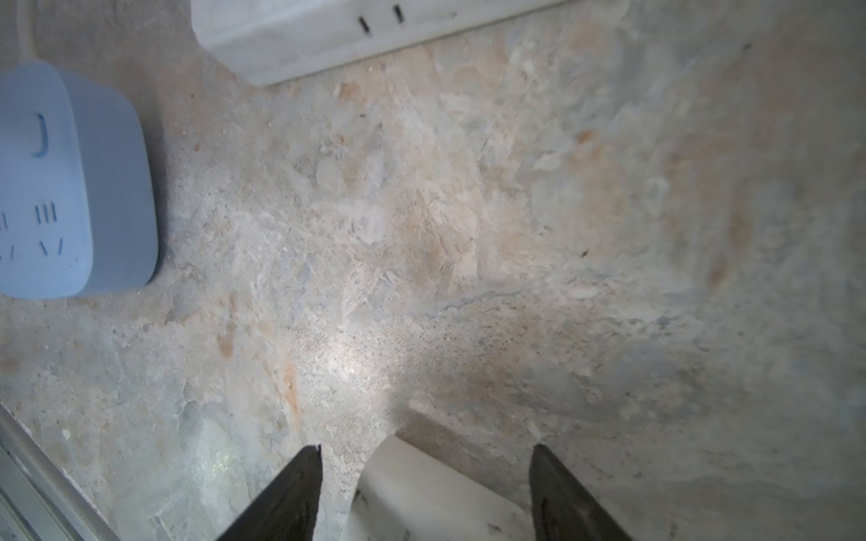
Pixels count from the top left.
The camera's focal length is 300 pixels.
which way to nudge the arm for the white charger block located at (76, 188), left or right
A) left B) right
A
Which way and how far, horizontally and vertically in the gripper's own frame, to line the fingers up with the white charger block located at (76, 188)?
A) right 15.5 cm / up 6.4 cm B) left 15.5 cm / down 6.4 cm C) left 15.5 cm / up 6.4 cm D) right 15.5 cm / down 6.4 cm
C
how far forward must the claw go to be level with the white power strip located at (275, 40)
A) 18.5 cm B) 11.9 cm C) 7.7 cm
C
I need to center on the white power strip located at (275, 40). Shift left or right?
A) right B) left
B
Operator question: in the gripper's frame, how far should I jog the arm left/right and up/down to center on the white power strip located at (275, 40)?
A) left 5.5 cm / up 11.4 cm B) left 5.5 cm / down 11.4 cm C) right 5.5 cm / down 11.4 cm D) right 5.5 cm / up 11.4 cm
A
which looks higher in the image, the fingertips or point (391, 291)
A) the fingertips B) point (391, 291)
B
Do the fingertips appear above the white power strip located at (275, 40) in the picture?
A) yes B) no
B
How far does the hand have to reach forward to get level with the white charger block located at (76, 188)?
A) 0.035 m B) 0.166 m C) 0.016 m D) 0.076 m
D
